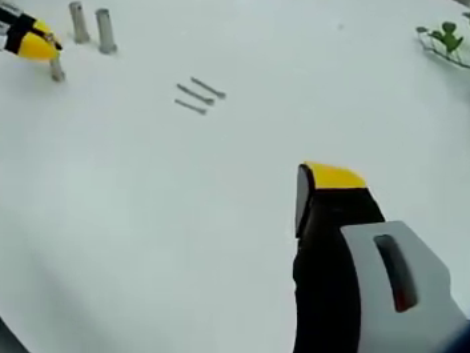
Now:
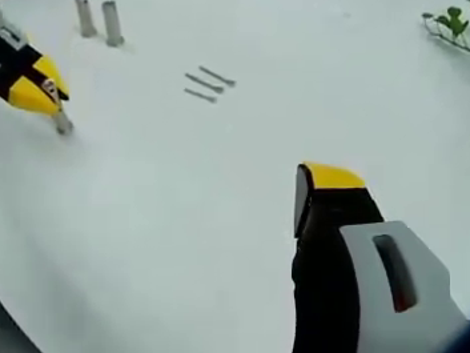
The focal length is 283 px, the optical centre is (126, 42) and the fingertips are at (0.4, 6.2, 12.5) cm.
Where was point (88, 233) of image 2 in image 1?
[80, 236]
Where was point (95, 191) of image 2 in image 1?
[87, 195]
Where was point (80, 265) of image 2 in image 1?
[72, 267]
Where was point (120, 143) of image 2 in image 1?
[111, 149]
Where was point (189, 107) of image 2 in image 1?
[180, 117]
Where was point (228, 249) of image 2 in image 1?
[216, 256]
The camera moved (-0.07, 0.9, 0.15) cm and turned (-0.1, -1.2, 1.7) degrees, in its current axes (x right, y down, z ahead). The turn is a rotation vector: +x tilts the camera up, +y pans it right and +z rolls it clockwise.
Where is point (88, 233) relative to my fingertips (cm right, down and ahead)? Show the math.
Same point in image 1: (80, 236)
Lens distortion: too large to triangulate
Depth ≈ 19.0 cm
Right of the camera ≈ -3.1 cm
Down from the camera ≈ 15.5 cm
Offset = (right, down, depth) - fingertips = (-3.1, 15.5, 19.0) - (0.4, 6.2, 12.5) = (-3.5, 9.3, 6.5) cm
Between the fingers? no
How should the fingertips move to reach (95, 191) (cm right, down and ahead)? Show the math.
Same point in image 1: (87, 195)
Lens distortion: too large to triangulate
Depth ≈ 22.4 cm
Right of the camera ≈ -2.8 cm
Down from the camera ≈ 13.1 cm
Offset = (right, down, depth) - fingertips = (-2.8, 13.1, 22.4) - (0.4, 6.2, 12.5) = (-3.2, 6.9, 9.9) cm
Between the fingers? no
